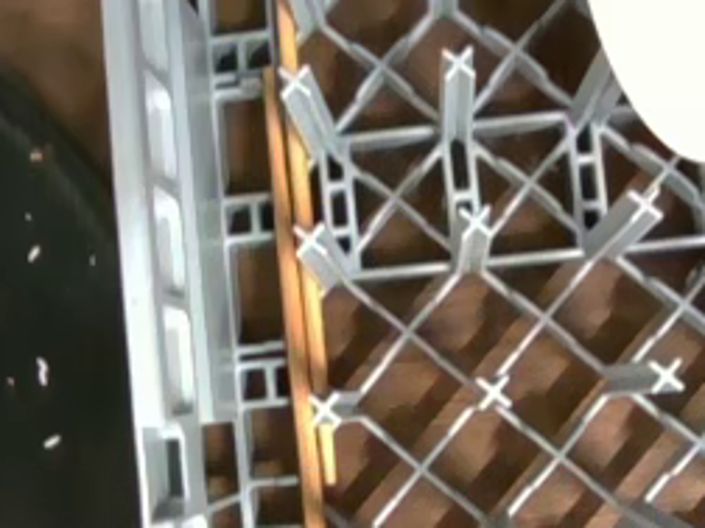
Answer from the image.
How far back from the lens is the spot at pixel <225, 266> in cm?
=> 37.1 cm
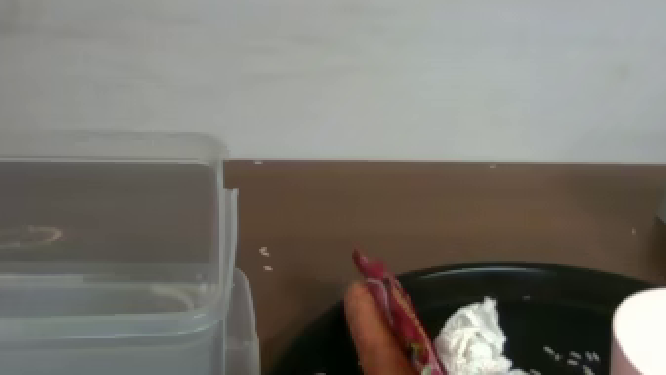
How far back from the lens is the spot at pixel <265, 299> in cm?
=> 42.1 cm
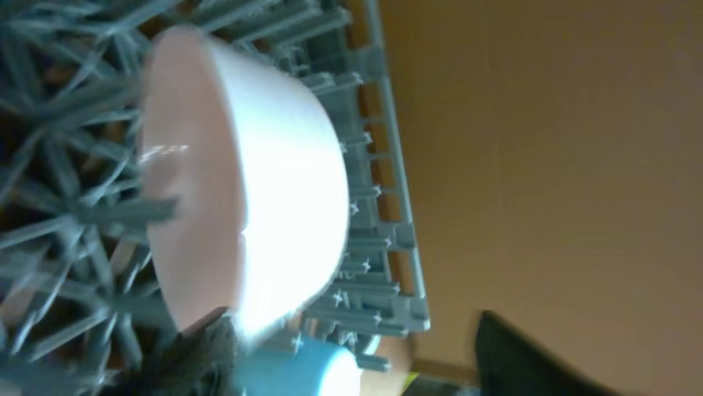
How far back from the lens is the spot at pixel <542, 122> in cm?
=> 40.8 cm
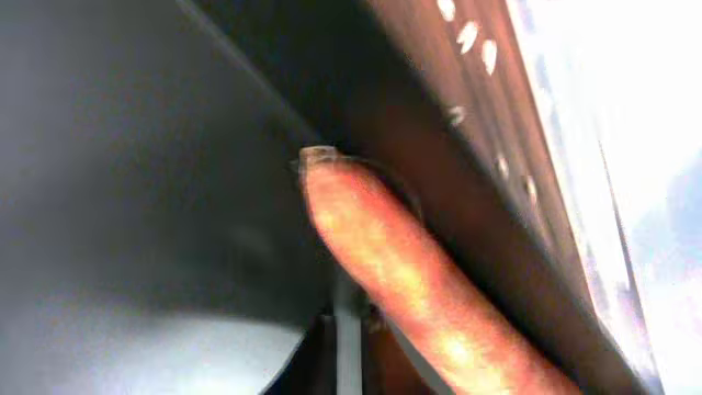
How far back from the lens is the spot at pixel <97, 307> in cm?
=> 8.1 cm
